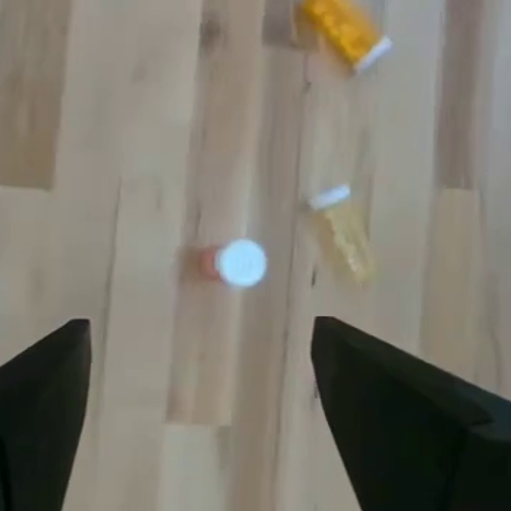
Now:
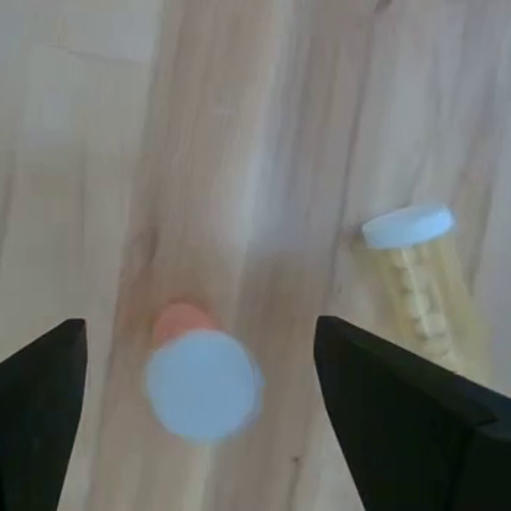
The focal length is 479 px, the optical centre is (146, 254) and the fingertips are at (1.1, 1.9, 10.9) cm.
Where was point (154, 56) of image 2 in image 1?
[192, 118]
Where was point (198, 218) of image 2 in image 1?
[221, 204]
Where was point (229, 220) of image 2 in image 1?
[237, 203]
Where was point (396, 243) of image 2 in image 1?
[324, 206]
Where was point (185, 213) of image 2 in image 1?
[214, 202]
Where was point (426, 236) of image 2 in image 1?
[337, 199]
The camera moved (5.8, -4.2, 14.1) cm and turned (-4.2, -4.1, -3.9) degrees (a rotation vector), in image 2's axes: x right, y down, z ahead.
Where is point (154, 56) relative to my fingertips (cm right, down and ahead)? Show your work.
Same point in image 1: (192, 118)
Lens distortion: small
Without the rotation = (192, 118) rotated by (4.2, 4.1, 3.9) degrees = (239, 82)
Disparity in x = 239 - 154 = 85 px
Pixels from centre = 239 - 146 = 93 px
Depth = (focal length * move right - pixels from centre * move ahead) / disparity = (479 * 5.8 - 93 * 14.1) / 85 = (2778.2 - 1311.3) / 85 = 1466.9 / 85 = 17.3 cm
Right of the camera = (x - centre x) * depth / focal length = (154 - 146) * 17.3 / 479 = 0.3 cm
Down from the camera = (y - centre y) * depth / focal length = (56 - 254) * 17.3 / 479 = -7.2 cm
From the fingertips = (right, down, depth) - fingertips = (0.3, -7.2, 17.3) - (1.1, 1.9, 10.9) = (-0.8, -9.1, 6.4) cm
Between the fingers? no
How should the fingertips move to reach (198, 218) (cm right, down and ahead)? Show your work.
Same point in image 1: (221, 204)
Lens distortion: small
Without the rotation = (221, 204) rotated by (4.2, 4.1, 3.9) degrees = (262, 174)
Disparity in x = 262 - 198 = 64 px
Pixels from centre = 262 - 146 = 116 px
Depth = (focal length * move right - pixels from centre * move ahead) / disparity = (479 * 5.8 - 116 * 14.1) / 64 = (2778.2 - 1635.6) / 64 = 1142.6 / 64 = 17.9 cm
Right of the camera = (x - centre x) * depth / focal length = (198 - 146) * 17.9 / 479 = 1.9 cm
Down from the camera = (y - centre y) * depth / focal length = (218 - 254) * 17.9 / 479 = -1.3 cm
From the fingertips = (right, down, depth) - fingertips = (1.9, -1.3, 17.9) - (1.1, 1.9, 10.9) = (0.8, -3.2, 7.0) cm
Between the fingers? no
